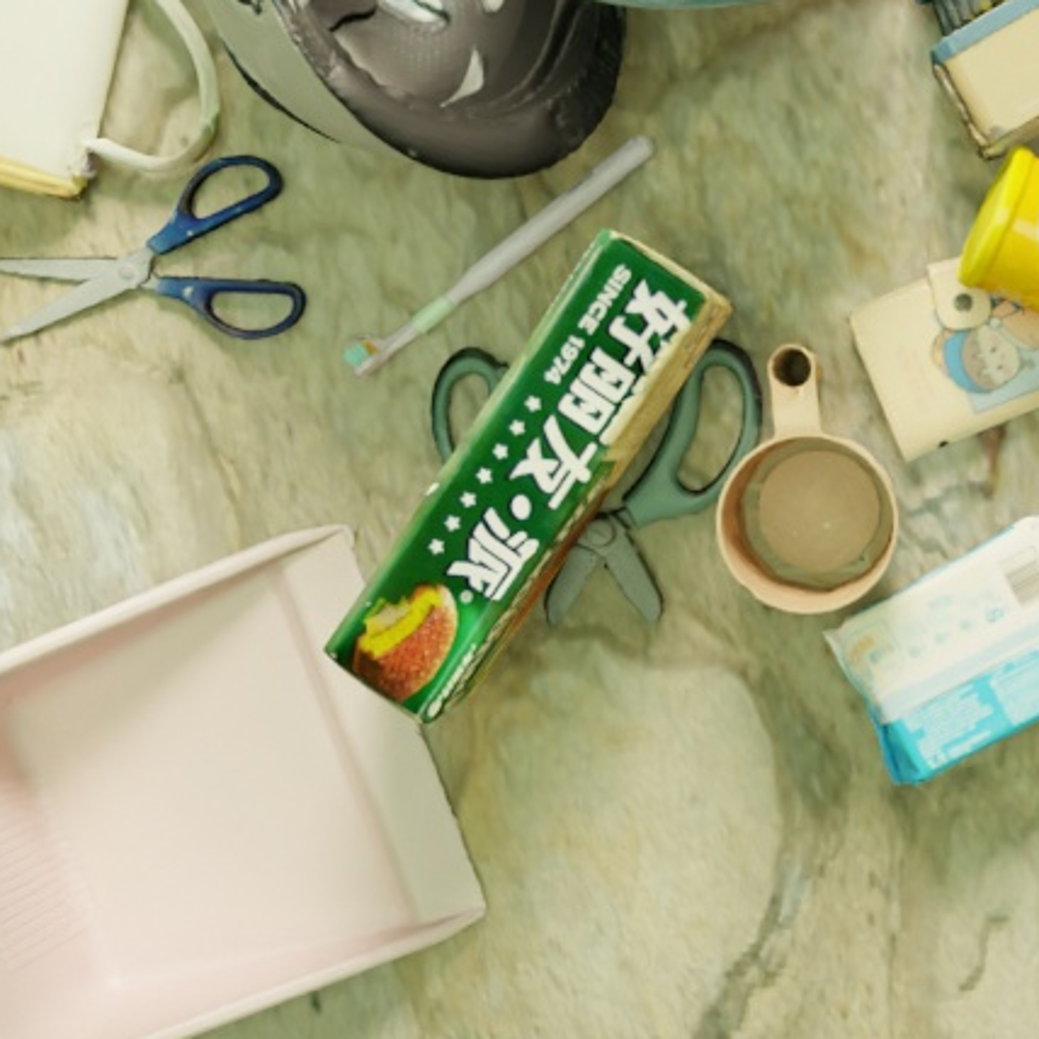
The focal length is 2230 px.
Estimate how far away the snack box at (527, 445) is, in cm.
105.7
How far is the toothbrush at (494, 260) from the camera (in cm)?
112.0
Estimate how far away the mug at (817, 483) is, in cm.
107.2
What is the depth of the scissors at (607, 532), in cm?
112.1
